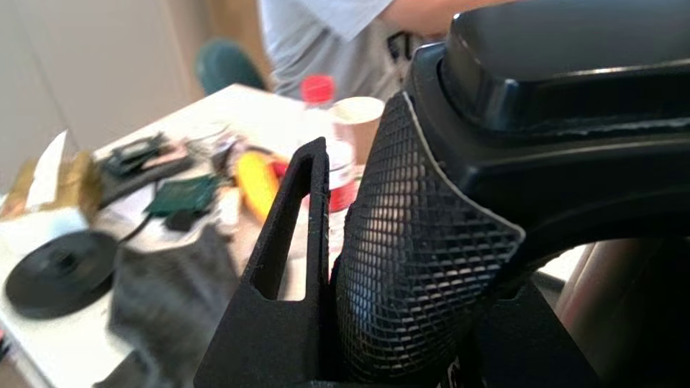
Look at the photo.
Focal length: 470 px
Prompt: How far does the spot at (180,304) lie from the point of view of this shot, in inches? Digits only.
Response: 19.3

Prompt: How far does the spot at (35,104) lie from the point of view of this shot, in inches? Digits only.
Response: 62.3

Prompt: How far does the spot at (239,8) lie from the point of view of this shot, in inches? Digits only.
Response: 83.6

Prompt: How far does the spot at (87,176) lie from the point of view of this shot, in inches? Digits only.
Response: 25.8

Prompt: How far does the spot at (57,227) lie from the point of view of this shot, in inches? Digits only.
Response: 23.5

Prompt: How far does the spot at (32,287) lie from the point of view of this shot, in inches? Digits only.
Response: 20.9

